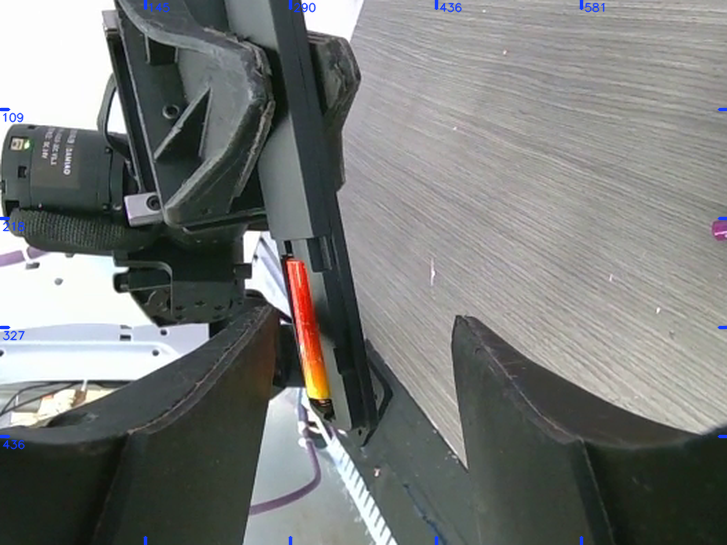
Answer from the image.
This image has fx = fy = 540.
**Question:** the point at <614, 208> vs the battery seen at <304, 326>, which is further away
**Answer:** the point at <614, 208>

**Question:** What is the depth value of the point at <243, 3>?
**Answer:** 14.3 centimetres

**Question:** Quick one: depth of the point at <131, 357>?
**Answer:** 43.8 centimetres

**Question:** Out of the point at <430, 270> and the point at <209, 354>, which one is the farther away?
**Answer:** the point at <430, 270>

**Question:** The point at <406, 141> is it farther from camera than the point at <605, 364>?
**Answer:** yes

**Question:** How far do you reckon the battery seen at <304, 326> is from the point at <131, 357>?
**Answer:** 33.7 centimetres

